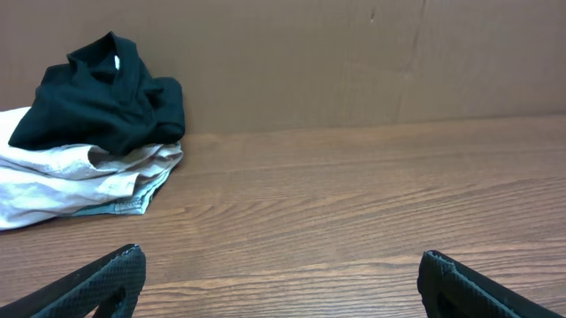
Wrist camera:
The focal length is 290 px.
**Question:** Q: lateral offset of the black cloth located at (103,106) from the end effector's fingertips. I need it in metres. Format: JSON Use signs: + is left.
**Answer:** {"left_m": 0.228}

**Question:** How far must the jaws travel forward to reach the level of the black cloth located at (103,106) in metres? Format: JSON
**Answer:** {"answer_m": 0.281}

